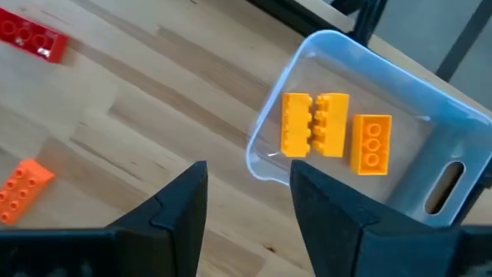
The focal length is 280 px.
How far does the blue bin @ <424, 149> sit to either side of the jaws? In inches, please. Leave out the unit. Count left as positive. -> -8.6
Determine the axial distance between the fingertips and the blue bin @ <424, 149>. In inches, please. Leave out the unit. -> 7.5
